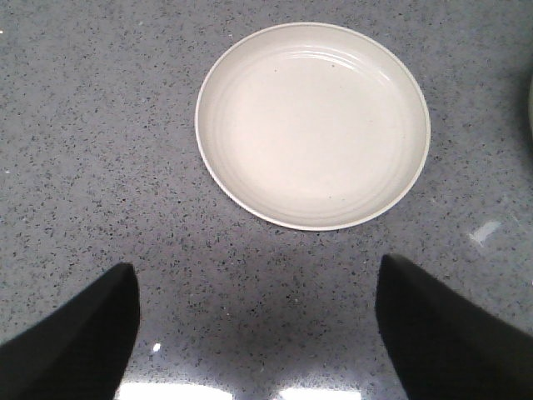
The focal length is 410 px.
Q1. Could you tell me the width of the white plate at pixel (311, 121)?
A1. About 19.2 cm.

